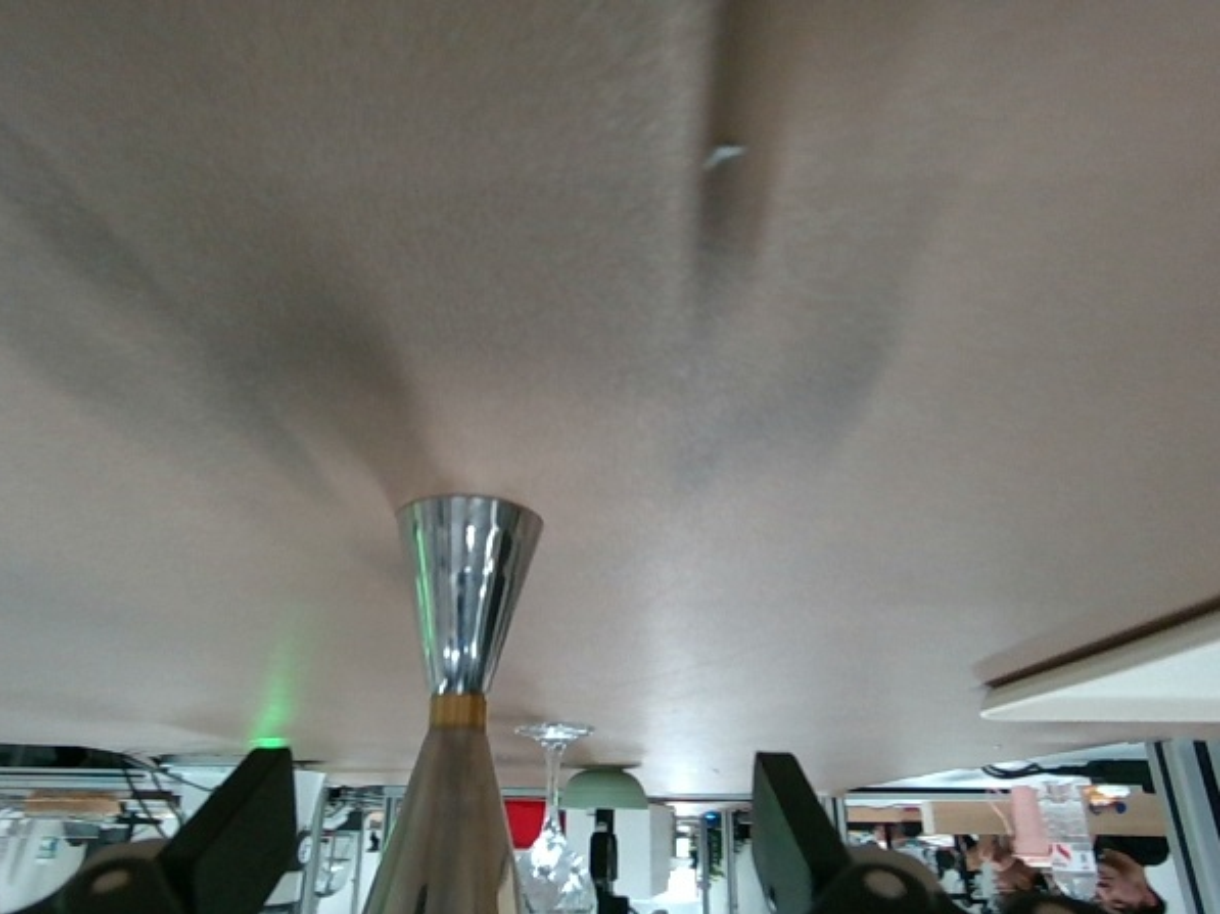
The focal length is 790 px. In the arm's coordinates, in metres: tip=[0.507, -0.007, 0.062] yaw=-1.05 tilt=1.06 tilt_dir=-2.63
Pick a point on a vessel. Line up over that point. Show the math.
Vessel: at (462, 596)
Where the gripper would land: (529, 479)
Error right in the image ≈ -0.018 m
Error up in the image ≈ -0.022 m
Image right, in the arm's axes = (cos(yaw), sin(yaw)) = (cos(-1.05), sin(-1.05)) = (0.498, -0.867)
Image up, in the arm's axes = (-sin(yaw), cos(yaw)) = (0.867, 0.498)
Move = error right × image right + error up × image up = -0.018 × (0.498, -0.867) + (-0.022) × (0.867, 0.498) = (-0.028, 0.005) m
New position = tip + move = (0.507, -0.007) + (-0.028, 0.005) = (0.479, -0.002) m
Length of the move = √((-0.028)² + 0.005²) = 0.028 m
Already lined up (within 0.02 m)? 0.028 ≥ 0.02, so no
